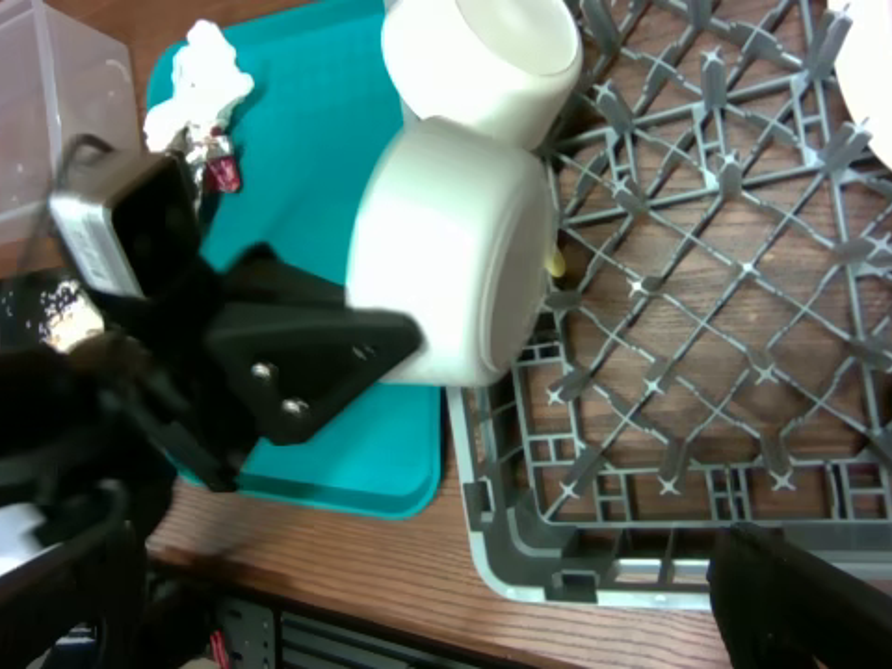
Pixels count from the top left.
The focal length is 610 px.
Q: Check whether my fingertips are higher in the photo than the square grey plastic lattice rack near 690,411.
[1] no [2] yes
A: 1
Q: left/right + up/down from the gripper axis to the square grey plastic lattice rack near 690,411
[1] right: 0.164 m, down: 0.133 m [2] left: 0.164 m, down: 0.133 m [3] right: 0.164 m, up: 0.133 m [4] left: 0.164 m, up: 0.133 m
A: 1
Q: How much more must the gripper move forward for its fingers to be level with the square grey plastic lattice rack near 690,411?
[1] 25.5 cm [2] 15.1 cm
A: 1
